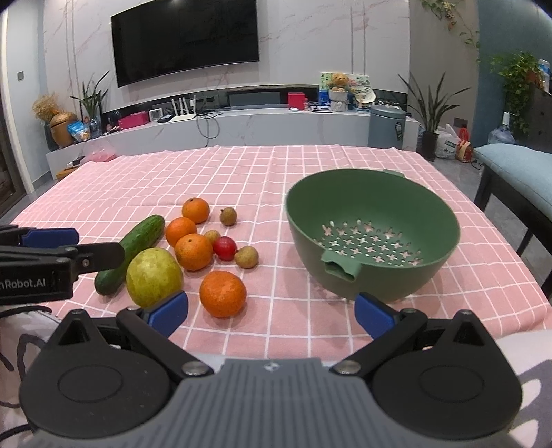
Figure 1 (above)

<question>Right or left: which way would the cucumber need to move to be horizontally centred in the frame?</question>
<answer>right</answer>
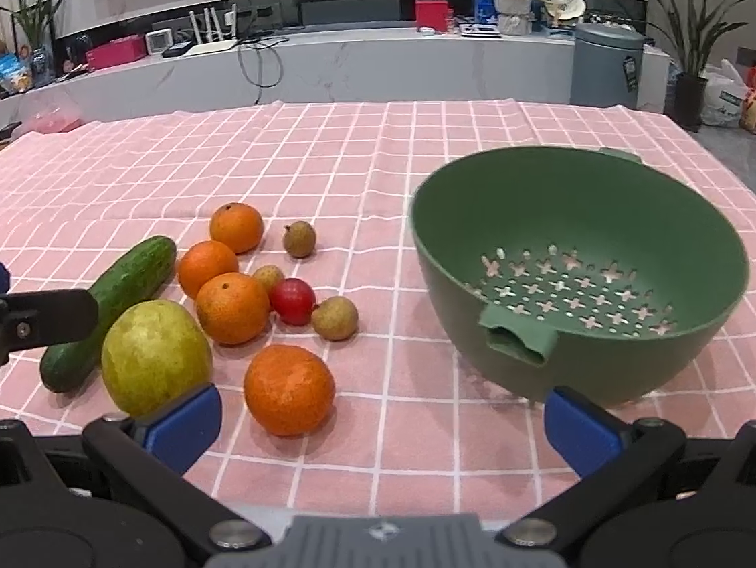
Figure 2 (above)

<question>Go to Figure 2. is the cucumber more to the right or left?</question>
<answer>left</answer>
